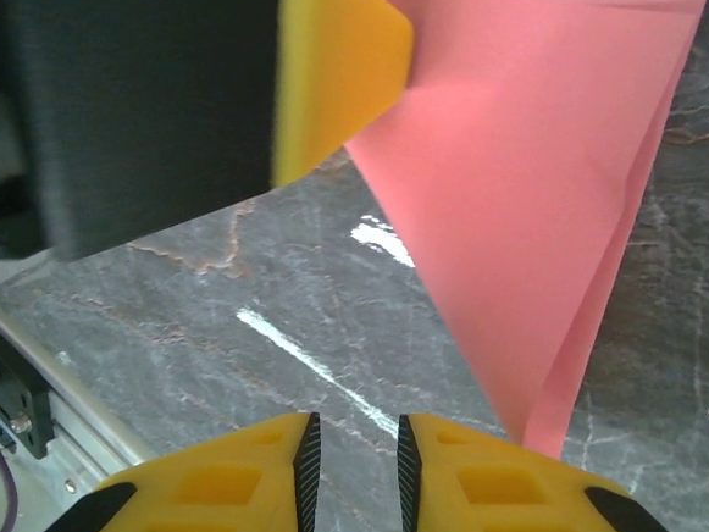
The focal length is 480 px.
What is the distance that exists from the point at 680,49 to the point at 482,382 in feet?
0.247

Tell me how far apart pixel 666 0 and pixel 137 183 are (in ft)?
0.273

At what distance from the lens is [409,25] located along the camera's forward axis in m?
0.087

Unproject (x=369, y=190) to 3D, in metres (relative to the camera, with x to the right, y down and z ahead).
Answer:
(0.003, -0.018, 0.112)

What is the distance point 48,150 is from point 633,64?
88 millimetres

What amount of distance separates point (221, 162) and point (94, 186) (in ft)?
0.057

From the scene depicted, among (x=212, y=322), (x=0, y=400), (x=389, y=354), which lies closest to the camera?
(x=389, y=354)

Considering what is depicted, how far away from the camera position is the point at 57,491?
0.345 metres

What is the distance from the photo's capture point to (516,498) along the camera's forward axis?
0.229 feet

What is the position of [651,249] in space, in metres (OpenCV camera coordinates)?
(0.052, -0.003, 0.083)

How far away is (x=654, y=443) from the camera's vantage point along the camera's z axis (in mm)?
94

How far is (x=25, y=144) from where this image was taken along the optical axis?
2.48 inches

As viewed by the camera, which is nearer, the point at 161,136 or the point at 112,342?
the point at 161,136

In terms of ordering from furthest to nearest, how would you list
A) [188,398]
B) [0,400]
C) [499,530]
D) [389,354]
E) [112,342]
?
[0,400] → [112,342] → [188,398] → [389,354] → [499,530]

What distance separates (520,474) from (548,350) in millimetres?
37

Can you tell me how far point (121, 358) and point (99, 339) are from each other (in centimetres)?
1.8

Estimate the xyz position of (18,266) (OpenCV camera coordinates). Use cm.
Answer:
(-18.1, 0.0, 25.6)

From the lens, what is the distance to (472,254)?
0.336 feet

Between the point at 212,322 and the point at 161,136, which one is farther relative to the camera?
the point at 212,322

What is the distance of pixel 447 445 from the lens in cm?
7.5

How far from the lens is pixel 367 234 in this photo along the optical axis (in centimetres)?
11.7

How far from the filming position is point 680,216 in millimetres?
79

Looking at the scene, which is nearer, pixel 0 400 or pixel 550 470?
pixel 550 470
